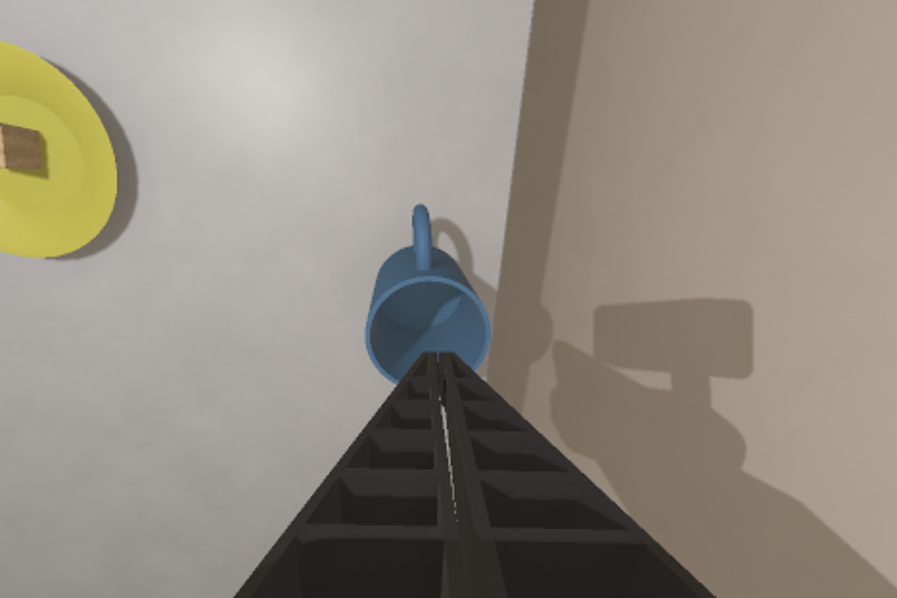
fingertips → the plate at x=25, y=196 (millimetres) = 347
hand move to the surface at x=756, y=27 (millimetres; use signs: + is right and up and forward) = +220, +157, +171
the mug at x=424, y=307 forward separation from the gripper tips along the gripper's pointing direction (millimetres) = 171
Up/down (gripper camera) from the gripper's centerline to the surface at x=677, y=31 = up
